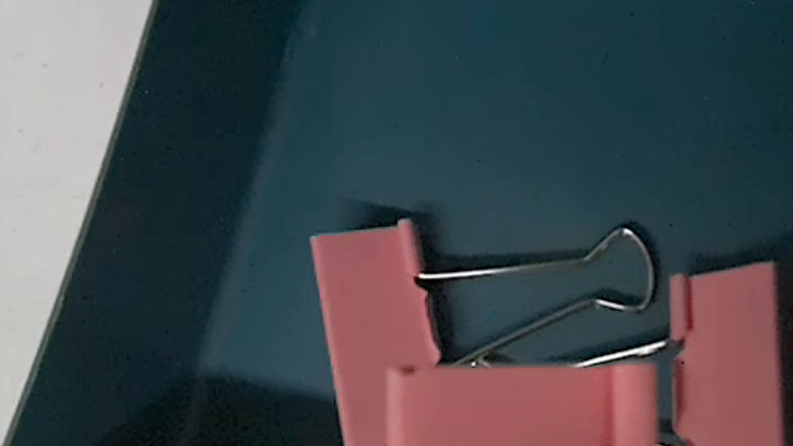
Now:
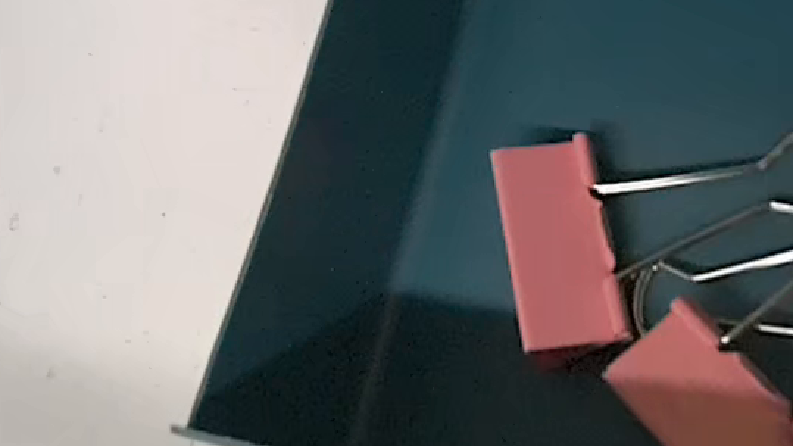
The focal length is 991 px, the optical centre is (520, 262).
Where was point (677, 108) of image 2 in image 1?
[503, 193]
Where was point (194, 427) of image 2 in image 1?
out of view
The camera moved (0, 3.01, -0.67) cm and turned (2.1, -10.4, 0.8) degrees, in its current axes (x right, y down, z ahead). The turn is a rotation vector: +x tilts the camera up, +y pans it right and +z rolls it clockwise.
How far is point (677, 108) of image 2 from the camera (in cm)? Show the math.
In image 1: (503, 193)
Lens distortion: small, but non-square pixels can throw off triangulation
Estimated depth ≈ 25.9 cm
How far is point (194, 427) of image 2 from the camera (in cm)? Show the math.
In image 1: out of view, so can't triangulate
Estimated depth ≈ 21.6 cm
